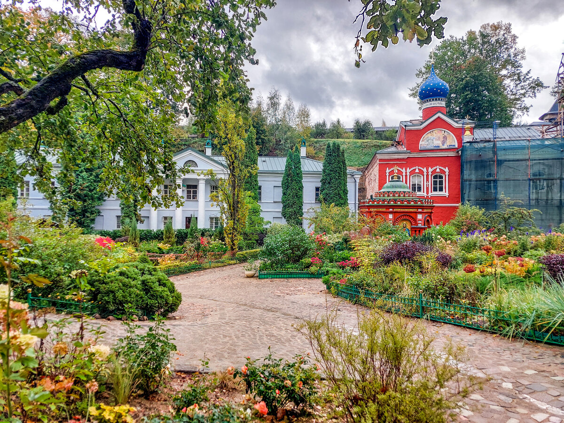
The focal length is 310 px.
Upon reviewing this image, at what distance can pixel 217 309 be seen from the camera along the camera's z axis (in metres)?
7.77

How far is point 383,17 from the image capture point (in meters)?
2.49

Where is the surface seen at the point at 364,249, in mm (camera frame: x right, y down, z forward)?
(2739, 1279, 10383)

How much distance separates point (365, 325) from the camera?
2.73 metres

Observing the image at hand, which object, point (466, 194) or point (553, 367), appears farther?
point (466, 194)

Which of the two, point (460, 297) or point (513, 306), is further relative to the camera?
point (460, 297)

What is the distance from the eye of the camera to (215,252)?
58.2ft

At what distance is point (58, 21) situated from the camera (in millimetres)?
4406

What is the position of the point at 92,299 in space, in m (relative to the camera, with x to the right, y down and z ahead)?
(-3.74, 1.74, 6.14)

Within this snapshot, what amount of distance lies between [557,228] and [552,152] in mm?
5722

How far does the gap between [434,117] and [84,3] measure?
82.0 ft

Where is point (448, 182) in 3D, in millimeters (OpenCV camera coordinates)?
(12745, -2211, 23781)

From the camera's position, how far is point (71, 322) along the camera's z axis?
2840mm

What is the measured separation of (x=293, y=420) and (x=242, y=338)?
265 cm

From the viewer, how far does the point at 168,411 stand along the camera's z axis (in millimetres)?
2922

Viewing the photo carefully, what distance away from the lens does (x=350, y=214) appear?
67.1ft

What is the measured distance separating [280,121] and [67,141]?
4412 centimetres

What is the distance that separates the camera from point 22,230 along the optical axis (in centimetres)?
795

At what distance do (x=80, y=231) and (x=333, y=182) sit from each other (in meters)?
21.2

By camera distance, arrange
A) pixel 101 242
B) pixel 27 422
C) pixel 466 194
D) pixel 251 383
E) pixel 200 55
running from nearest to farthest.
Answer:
pixel 27 422
pixel 251 383
pixel 200 55
pixel 101 242
pixel 466 194

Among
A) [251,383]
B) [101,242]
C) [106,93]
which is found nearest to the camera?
[251,383]

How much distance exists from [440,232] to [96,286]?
46.6 ft
